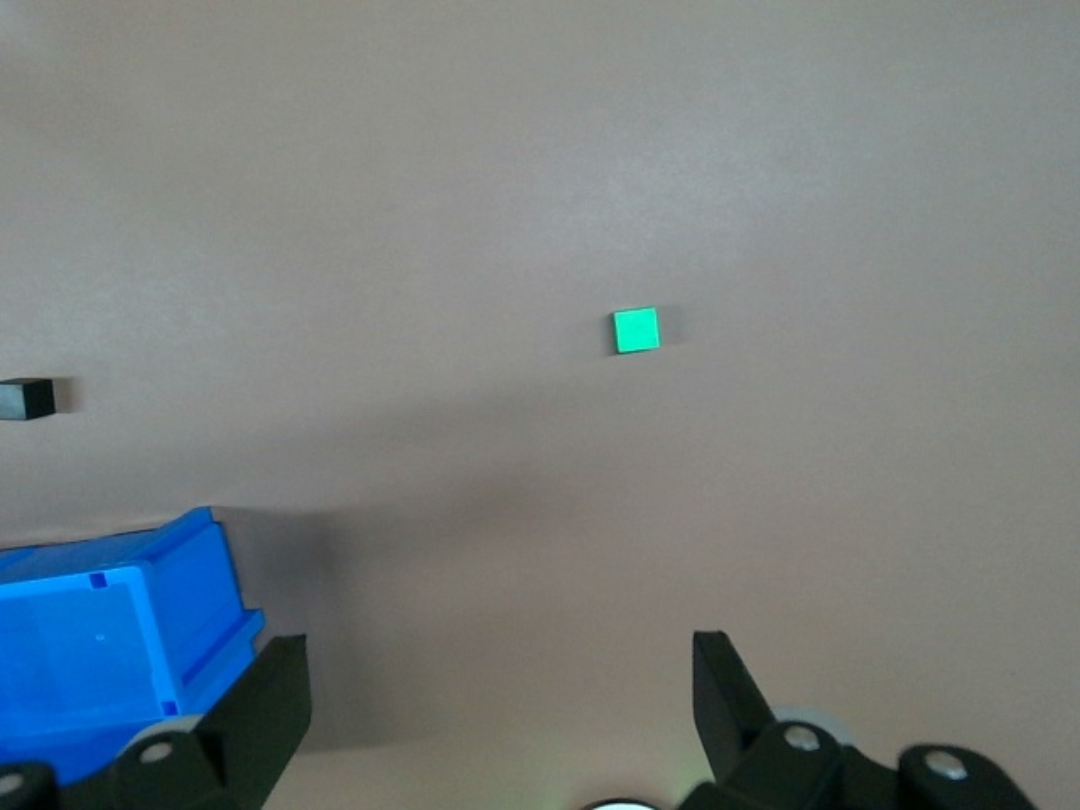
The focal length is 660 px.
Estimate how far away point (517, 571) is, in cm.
64.8
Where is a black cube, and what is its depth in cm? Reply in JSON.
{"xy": [26, 400], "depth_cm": 59.9}
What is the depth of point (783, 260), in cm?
57.8
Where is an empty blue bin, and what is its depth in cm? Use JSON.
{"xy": [186, 557], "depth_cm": 57.9}
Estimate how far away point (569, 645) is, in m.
0.661
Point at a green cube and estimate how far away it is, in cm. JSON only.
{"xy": [637, 329], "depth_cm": 56.3}
